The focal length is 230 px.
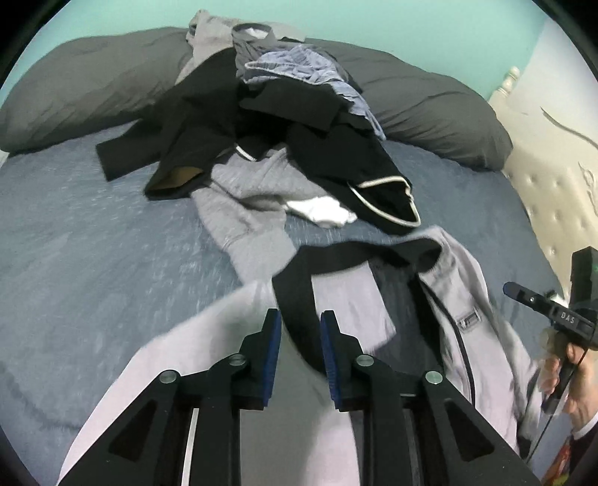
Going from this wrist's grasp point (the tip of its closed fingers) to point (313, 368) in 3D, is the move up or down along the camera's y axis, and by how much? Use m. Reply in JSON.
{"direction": "down", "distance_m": 0.076}

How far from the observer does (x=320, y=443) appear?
0.161 metres

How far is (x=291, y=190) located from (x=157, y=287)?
193 millimetres

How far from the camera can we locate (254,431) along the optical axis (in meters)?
0.167

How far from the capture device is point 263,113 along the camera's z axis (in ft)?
0.913

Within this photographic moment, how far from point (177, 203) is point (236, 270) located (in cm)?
13.0

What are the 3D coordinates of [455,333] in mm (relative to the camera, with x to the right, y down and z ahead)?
(198, 102, 234)

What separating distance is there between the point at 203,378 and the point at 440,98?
2.578 feet

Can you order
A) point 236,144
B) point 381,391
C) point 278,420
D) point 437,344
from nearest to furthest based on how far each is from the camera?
point 381,391
point 278,420
point 437,344
point 236,144

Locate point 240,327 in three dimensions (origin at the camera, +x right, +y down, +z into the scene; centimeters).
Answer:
(-5.3, 6.5, 19.2)

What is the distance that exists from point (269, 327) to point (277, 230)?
0.620 ft

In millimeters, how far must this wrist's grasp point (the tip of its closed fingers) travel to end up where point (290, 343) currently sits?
91

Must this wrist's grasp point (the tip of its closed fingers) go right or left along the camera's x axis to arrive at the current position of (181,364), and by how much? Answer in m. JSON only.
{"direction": "left", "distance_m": 0.097}

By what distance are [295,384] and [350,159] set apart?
294 millimetres

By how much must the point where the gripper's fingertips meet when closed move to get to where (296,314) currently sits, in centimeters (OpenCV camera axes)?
(-0.3, 2.1, 7.6)

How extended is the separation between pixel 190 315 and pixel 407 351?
0.241m

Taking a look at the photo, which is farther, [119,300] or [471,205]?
[471,205]

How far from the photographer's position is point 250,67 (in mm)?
238

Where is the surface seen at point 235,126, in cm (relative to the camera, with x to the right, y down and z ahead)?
(-9.6, -18.6, 29.2)

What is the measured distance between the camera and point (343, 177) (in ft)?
0.998

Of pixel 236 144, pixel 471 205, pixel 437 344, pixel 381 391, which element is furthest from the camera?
pixel 471 205

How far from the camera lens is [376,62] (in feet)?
1.481

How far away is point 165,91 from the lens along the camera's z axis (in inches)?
11.65

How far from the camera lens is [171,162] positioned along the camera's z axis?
26.1 cm

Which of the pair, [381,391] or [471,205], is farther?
[471,205]

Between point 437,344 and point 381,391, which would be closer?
point 381,391

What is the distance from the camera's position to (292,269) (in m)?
0.227
